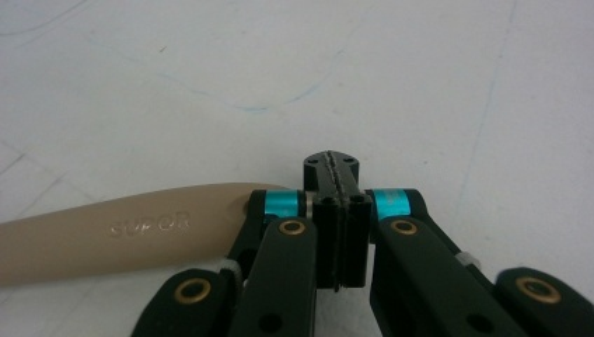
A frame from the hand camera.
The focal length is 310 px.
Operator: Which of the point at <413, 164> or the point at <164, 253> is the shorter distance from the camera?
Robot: point at <164, 253>
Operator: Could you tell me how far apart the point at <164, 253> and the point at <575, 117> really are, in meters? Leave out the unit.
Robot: 0.180
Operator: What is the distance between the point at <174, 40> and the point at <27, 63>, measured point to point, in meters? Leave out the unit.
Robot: 0.065
